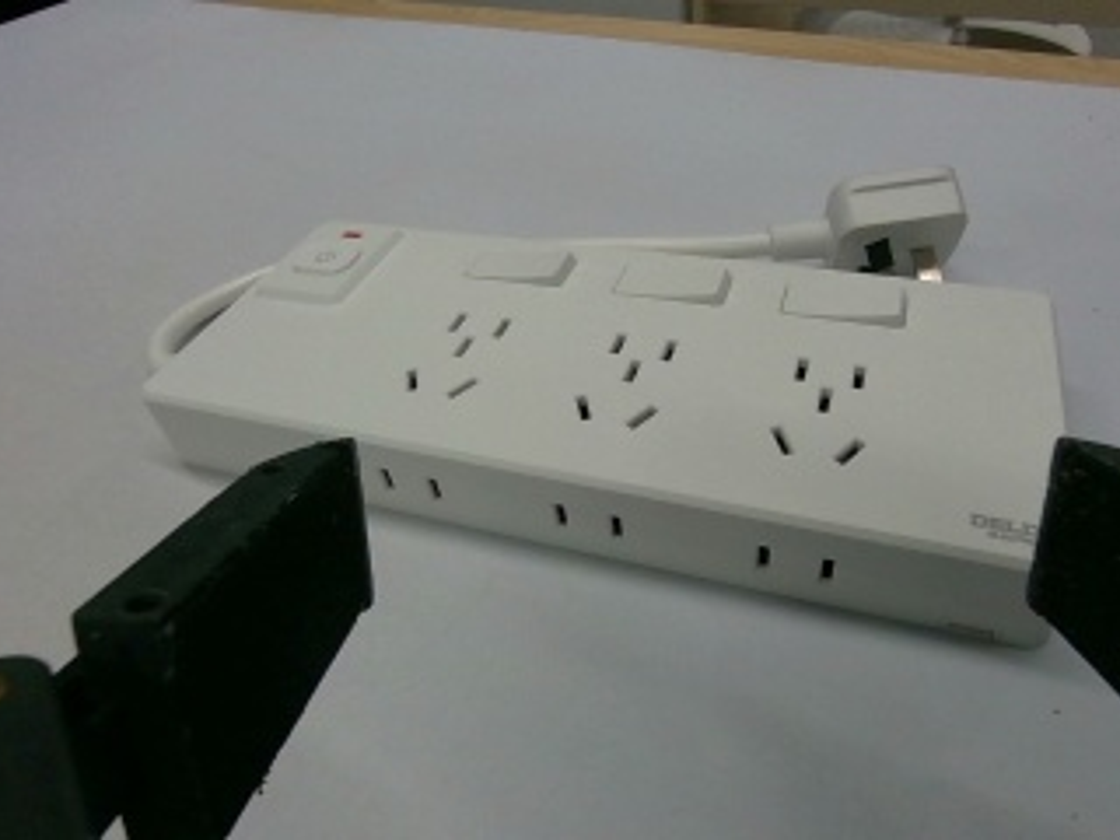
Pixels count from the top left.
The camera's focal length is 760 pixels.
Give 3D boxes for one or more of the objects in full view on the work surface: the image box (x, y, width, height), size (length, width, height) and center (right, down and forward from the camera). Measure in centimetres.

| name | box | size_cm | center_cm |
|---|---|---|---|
| white power strip | [144, 224, 920, 420] | [20.7, 8.4, 2.7] | [0.8, -0.7, 19.0] |

